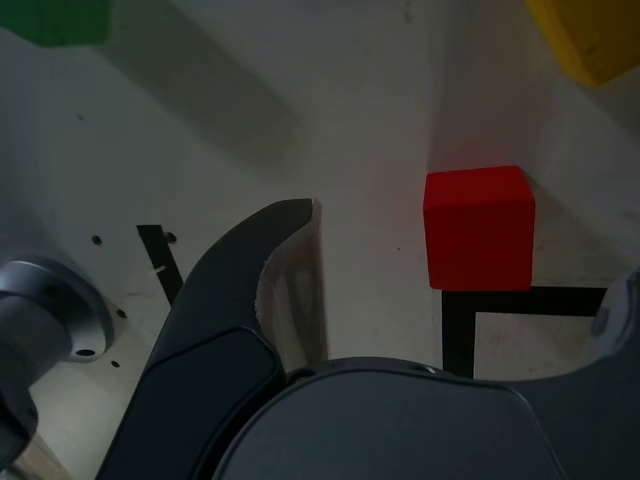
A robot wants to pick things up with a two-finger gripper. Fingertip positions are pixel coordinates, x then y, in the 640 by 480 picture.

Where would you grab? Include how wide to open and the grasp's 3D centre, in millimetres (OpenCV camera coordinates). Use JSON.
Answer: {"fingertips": [[405, 220], [550, 211]], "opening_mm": 63, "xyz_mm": [72, -11, 179]}

